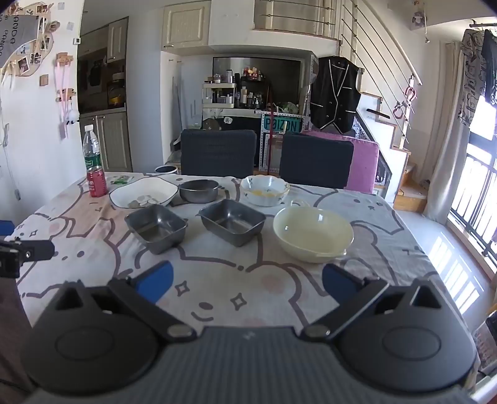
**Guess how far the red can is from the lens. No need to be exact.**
64 centimetres

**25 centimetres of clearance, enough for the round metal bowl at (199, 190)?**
Yes

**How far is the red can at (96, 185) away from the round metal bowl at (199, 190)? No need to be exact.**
36 centimetres

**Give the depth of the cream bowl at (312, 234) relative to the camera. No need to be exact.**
54 centimetres

